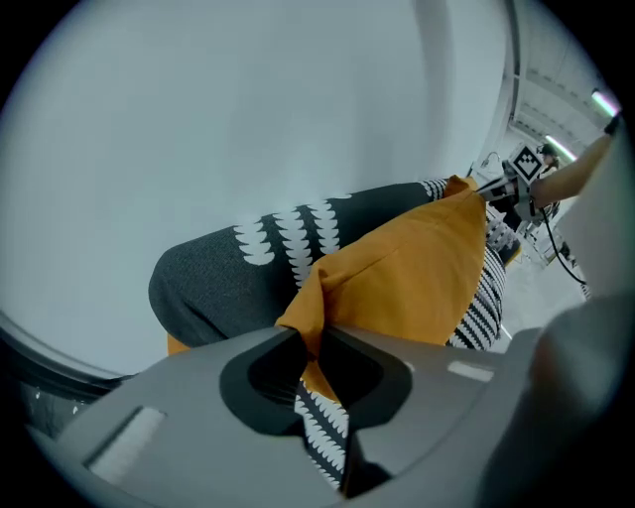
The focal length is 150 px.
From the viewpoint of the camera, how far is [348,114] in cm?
19.5

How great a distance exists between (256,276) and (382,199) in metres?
0.34

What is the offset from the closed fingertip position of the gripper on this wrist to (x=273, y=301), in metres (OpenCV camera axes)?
(-0.082, 0.031, 0.140)

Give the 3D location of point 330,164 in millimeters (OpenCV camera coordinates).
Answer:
(28, -160, 246)

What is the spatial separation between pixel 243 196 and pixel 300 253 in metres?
0.13

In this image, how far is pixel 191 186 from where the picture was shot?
0.496 ft

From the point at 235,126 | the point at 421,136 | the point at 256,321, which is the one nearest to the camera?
the point at 235,126

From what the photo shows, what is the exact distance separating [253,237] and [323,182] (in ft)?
0.53

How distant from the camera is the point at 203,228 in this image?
0.636 ft

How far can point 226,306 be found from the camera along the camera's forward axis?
211 mm

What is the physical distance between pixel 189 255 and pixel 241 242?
0.08 m

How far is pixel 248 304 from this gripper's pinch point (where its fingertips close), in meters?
0.17

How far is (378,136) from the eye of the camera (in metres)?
0.25

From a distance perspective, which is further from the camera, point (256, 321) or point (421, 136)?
point (421, 136)

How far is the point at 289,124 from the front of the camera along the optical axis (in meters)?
0.17

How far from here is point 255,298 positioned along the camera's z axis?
0.23 metres

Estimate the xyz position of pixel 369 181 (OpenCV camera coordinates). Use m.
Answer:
(0.129, -0.171, 0.326)

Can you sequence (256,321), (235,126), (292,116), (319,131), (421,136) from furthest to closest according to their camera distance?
(421,136) > (256,321) > (319,131) > (292,116) > (235,126)

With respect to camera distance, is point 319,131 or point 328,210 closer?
point 319,131

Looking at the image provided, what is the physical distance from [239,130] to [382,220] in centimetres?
33.2

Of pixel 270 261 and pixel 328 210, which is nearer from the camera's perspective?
pixel 270 261

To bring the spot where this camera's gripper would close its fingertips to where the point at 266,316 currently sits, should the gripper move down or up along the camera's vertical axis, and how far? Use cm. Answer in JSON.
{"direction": "down", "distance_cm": 6.3}

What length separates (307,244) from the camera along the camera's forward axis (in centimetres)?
25.7

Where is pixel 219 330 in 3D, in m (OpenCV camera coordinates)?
(-0.165, 0.135, 0.216)

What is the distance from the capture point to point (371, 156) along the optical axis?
11.04 inches

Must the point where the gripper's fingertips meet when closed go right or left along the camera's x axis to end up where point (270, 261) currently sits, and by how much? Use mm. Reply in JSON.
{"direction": "left", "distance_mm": 79}

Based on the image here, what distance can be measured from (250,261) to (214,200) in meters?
0.10
